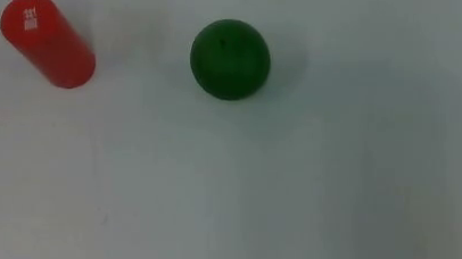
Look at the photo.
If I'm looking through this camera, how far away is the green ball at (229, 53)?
36.6 centimeters.

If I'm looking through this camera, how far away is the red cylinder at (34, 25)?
34.7 centimeters.

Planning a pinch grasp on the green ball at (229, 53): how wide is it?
4.3 centimeters.

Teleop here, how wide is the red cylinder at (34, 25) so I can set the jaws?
2.9 centimeters.

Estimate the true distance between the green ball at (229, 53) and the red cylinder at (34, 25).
9.7 centimeters.

